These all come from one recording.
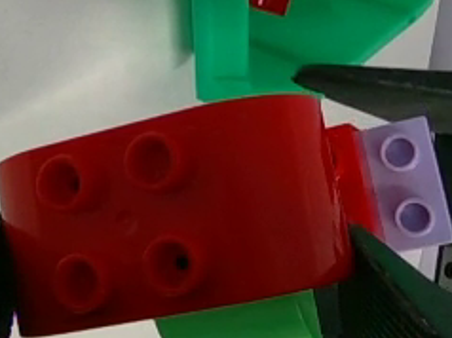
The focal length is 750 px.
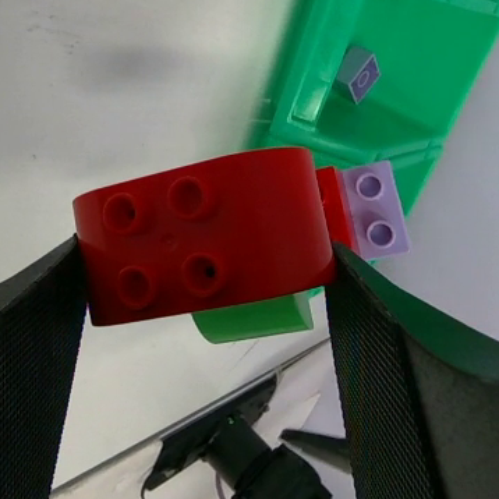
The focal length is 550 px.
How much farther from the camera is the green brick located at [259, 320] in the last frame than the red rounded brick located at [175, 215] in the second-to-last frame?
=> 37 mm.
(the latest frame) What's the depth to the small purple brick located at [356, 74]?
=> 412 mm.
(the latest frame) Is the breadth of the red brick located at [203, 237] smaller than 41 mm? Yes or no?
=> Yes.
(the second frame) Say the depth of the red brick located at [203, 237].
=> 117 mm.
